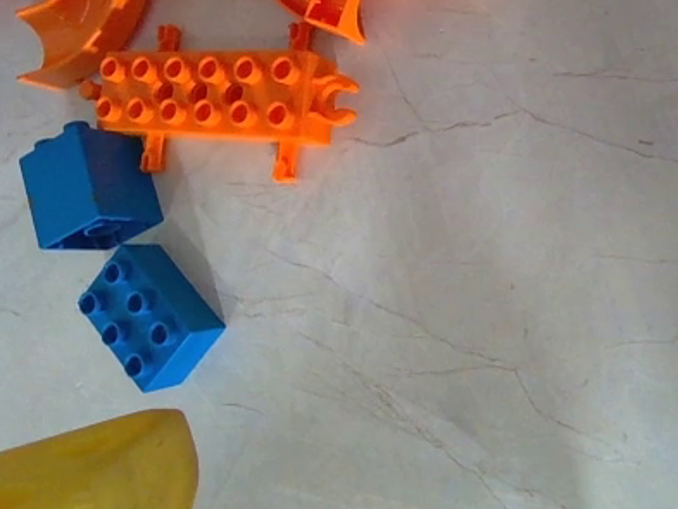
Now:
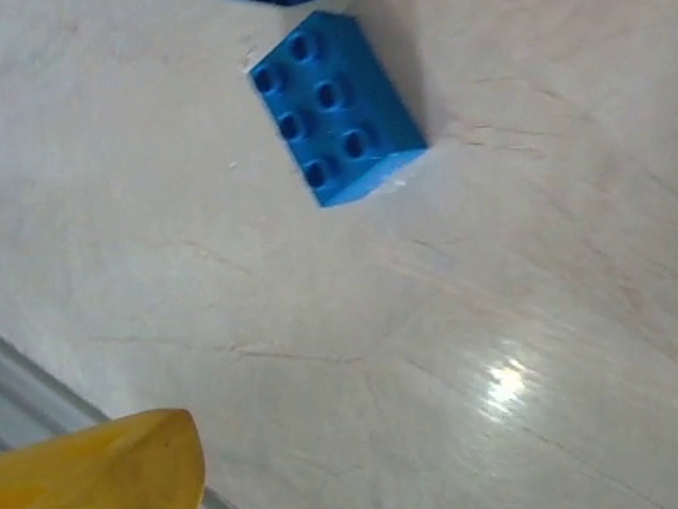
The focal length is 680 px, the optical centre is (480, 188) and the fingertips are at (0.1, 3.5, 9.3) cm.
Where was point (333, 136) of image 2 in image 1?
[144, 333]
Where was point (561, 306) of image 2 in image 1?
[339, 422]
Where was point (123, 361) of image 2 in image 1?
out of view
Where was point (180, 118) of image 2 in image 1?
[30, 357]
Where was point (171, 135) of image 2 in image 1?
[23, 374]
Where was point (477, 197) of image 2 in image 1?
[265, 355]
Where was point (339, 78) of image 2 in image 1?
[144, 289]
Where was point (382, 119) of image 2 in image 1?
[179, 312]
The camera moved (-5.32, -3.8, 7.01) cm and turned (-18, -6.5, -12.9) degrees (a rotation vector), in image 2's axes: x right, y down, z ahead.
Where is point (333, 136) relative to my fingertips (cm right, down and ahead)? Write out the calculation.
Same point in image 1: (144, 333)
Lens distortion: small
Corrected for the turn = (144, 333) rotated by (18, 6.5, 12.9) degrees = (236, 50)
Parallax in x = 236 − 333 = -97 px
Pixels from centre = 236 − 480 = -244 px
Depth = (focal length × move right − pixels from centre × move ahead) / parallax = (680 × (-5.32) − (-244) × 7.01) / (-97) = (-3617.6 − (-1710.44)) / (-97) = -1907.16 / (-97) = 19.7 cm
Right of the camera = (x − centre x) × depth / focal length = (333 − 480) × 19.7 / 680 = -4.3 cm
Down from the camera = (y − centre y) × depth / focal length = (136 − 188) × 19.7 / 680 = -1.5 cm
Offset = (right, down, depth) − fingertips = (-4.3, -1.5, 19.7) − (0.1, 3.5, 9.3) = (-4.4, -5.0, 10.4) cm
Would the fingertips close on that exact spot? no
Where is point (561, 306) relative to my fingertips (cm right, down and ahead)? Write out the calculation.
Same point in image 1: (339, 422)
Lens distortion: small
Corrected for the turn = (339, 422) rotated by (18, 6.5, 12.9) degrees = (401, 173)
Parallax in x = 401 − 561 = -160 px
Pixels from centre = 401 − 480 = -79 px
Depth = (focal length × move right − pixels from centre × move ahead) / parallax = (680 × (-5.32) − (-79) × 7.01) / (-160) = (-3617.6 − (-553.79)) / (-160) = -3063.81 / (-160) = 19.1 cm
Right of the camera = (x − centre x) × depth / focal length = (561 − 480) × 19.1 / 680 = 2.3 cm
Down from the camera = (y − centre y) × depth / focal length = (306 − 188) × 19.1 / 680 = 3.3 cm
Offset = (right, down, depth) − fingertips = (2.3, 3.3, 19.1) − (0.1, 3.5, 9.3) = (2.2, -0.2, 9.8) cm
Would the fingertips close on that exact spot? no
